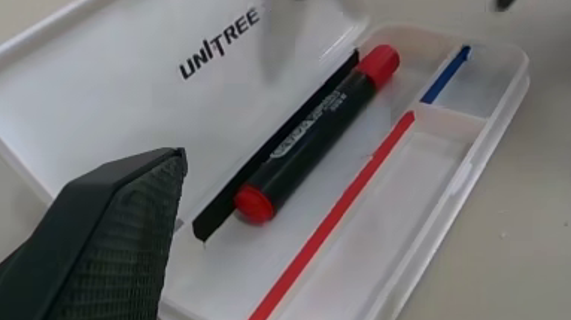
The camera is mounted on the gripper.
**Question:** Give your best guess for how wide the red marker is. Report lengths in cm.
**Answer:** 1.8 centimetres.

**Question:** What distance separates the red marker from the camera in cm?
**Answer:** 25.9 centimetres.

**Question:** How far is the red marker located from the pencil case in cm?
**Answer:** 6.7 centimetres.

